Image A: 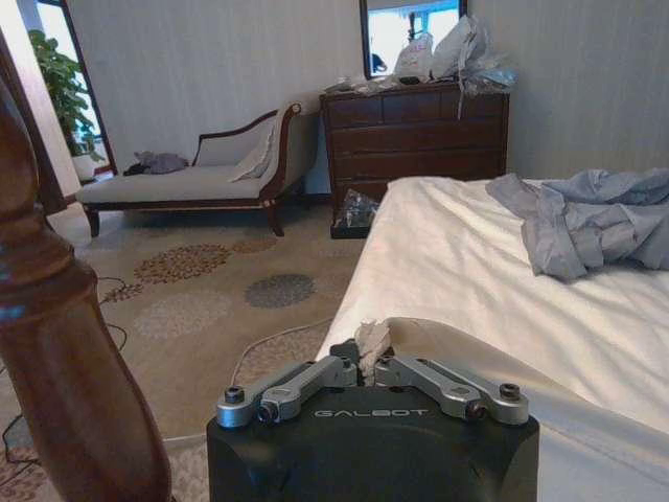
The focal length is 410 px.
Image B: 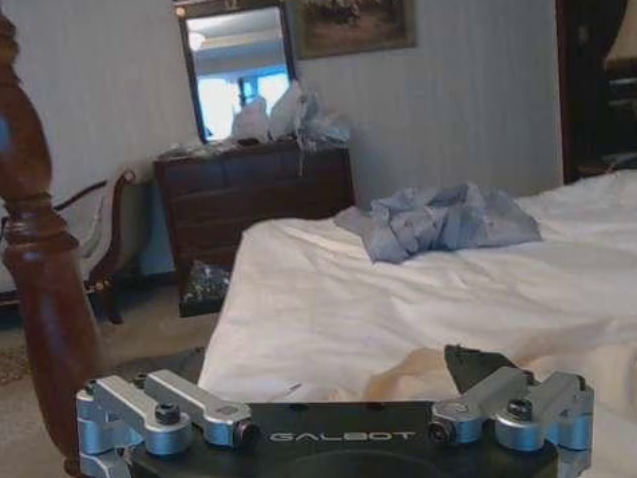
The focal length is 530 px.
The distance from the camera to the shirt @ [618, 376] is 2 feet.
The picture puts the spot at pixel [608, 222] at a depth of 4 feet.
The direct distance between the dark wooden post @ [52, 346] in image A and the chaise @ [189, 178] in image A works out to 9 feet.
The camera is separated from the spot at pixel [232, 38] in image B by 11 feet.
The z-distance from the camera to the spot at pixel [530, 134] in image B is 12 feet.
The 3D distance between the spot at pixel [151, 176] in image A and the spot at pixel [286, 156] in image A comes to 4 feet.
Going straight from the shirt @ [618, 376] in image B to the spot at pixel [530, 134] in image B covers 12 feet.
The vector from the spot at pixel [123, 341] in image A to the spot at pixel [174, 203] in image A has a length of 4 feet.
